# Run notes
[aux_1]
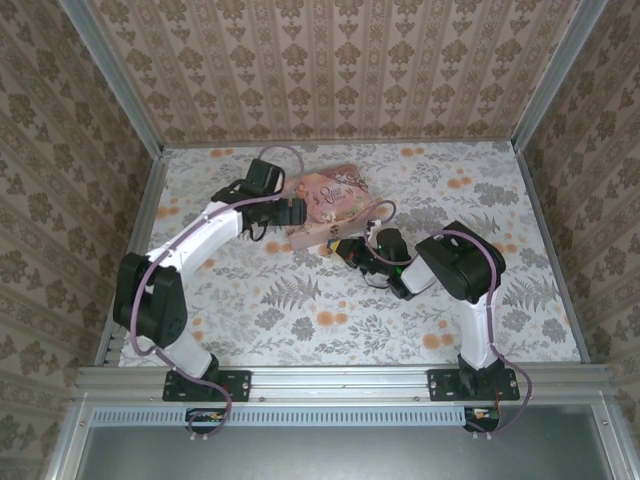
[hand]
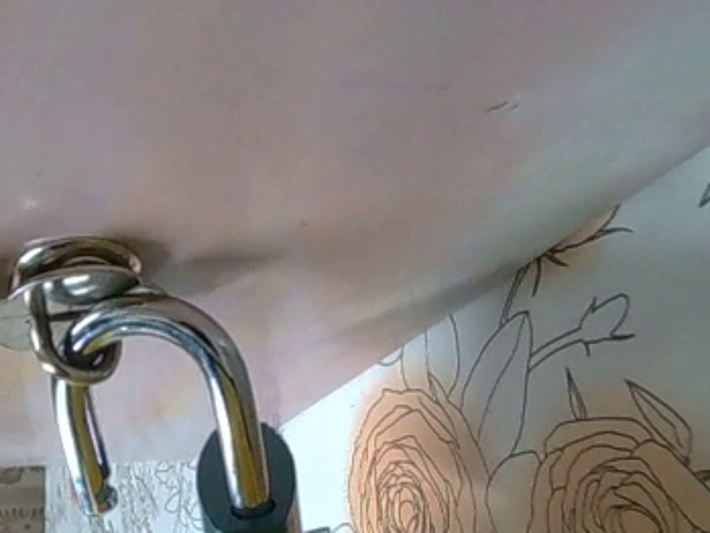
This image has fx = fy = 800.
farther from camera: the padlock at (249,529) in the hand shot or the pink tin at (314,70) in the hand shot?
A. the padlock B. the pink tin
A
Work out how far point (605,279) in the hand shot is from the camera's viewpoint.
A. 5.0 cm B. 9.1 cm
B
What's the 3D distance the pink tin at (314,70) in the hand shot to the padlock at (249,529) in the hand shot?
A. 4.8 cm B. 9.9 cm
A
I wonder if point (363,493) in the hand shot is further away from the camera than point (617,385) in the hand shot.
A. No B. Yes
B
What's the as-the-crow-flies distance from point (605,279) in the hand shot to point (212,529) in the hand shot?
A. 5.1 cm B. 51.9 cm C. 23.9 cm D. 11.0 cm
A
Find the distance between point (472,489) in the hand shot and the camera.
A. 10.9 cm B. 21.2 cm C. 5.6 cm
A
